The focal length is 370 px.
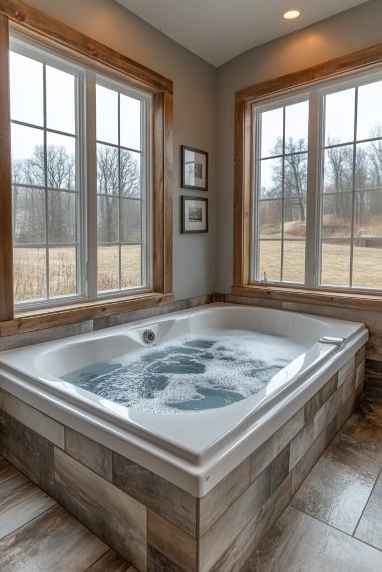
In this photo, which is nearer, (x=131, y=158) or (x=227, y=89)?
(x=131, y=158)

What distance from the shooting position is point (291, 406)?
1.43m

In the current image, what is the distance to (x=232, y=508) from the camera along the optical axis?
1.16 m

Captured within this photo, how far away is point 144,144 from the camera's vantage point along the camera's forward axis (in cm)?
287

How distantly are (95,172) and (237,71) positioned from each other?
1.69 m

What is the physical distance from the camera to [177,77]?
296 centimetres

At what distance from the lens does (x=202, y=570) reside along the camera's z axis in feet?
3.44

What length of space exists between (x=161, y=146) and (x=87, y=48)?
0.81 metres

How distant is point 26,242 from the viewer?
7.14 ft

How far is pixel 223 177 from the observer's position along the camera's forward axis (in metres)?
3.38

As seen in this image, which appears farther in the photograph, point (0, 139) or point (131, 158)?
point (131, 158)

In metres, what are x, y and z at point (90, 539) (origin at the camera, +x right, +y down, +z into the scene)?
(-0.37, 0.93, 1.35)

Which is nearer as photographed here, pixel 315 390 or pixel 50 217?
pixel 315 390

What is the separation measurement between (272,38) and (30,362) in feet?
9.70

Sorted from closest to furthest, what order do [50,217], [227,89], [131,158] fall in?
1. [50,217]
2. [131,158]
3. [227,89]

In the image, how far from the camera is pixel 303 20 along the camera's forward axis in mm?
2674

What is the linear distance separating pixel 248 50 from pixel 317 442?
304 cm

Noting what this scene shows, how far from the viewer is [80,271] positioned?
97.7 inches

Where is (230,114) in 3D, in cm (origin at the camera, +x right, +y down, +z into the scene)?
(35, -154, 329)

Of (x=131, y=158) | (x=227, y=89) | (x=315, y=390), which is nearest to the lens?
(x=315, y=390)

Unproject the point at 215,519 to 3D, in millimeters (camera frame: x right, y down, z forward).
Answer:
(71, 686, 1078)

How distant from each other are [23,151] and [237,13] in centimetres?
180

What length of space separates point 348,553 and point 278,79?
10.1 feet
